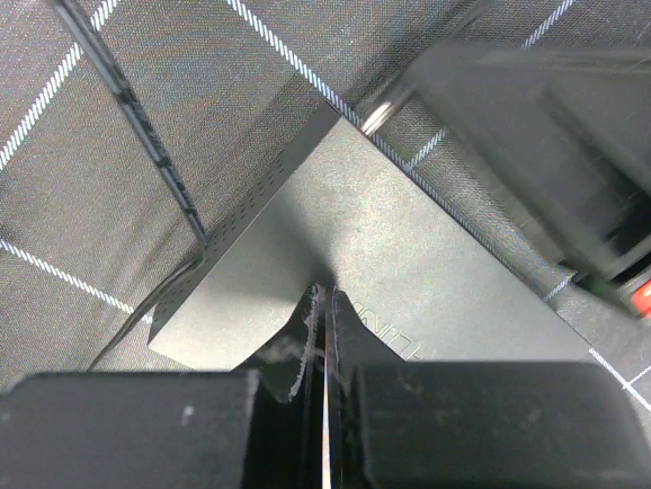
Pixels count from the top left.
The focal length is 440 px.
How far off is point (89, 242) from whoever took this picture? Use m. around 0.154 meters
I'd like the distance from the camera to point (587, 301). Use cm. around 21.4 centimeters
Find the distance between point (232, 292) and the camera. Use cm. around 14.5 centimeters
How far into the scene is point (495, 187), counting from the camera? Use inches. around 6.9 inches
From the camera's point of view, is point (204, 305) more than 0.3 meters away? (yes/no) no
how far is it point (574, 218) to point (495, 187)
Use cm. around 5.7 centimeters
